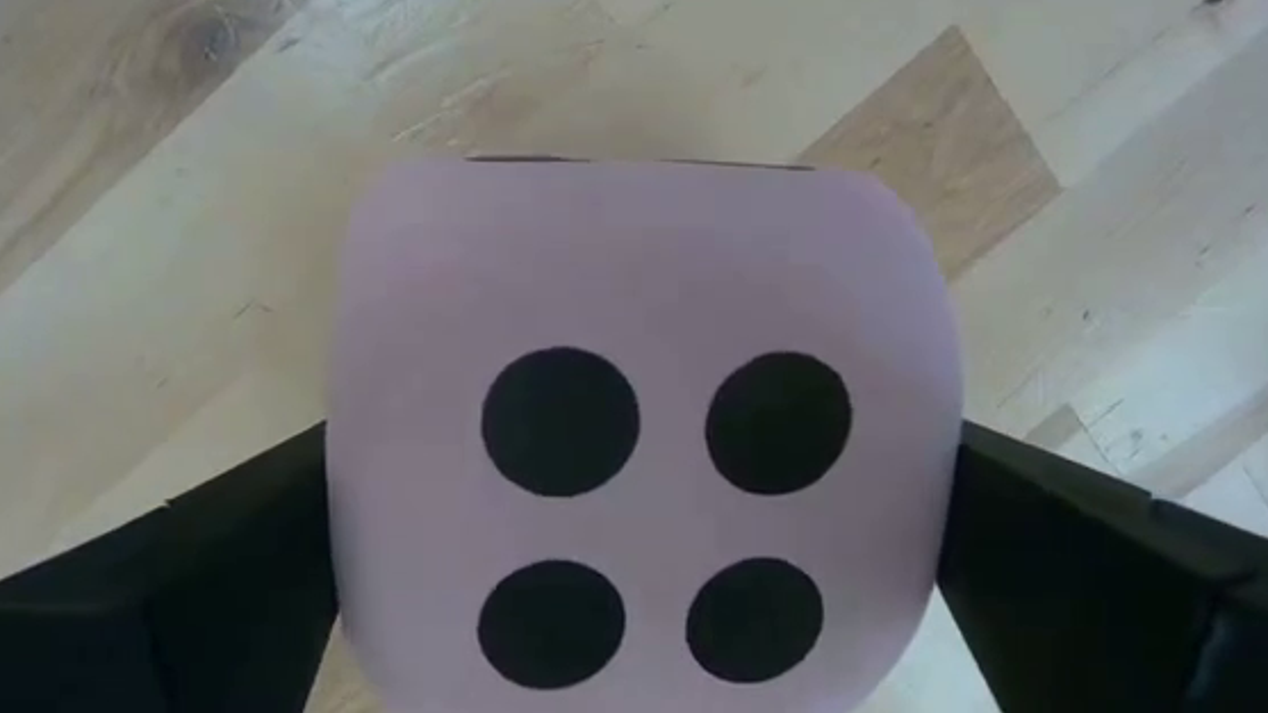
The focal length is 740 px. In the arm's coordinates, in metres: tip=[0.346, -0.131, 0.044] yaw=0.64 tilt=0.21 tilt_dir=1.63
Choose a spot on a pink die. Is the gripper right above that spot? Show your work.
Pink die: at (647, 397)
Where the gripper would land: (642, 443)
Offset right in the image ~ -0.005 m
Offset up in the image ~ 0.015 m
Image right, in the arm's axes = (cos(yaw), sin(yaw)) = (cos(0.64), sin(0.64)) = (0.802, 0.597)
Image up, in the arm's axes = (-sin(yaw), cos(yaw)) = (-0.597, 0.802)
Move = offset right * image right + offset up * image up = -0.005 * (0.802, 0.597) + 0.015 * (-0.597, 0.802) = (-0.013, 0.009) m
Goal = tip + move = (0.346, -0.131) + (-0.013, 0.009) = (0.333, -0.122) m
Length of the move = sqrt((-0.013)**2 + 0.009**2) = 0.016 m
Lined up (within 0.02 m)? 0.016 < 0.02, so yes
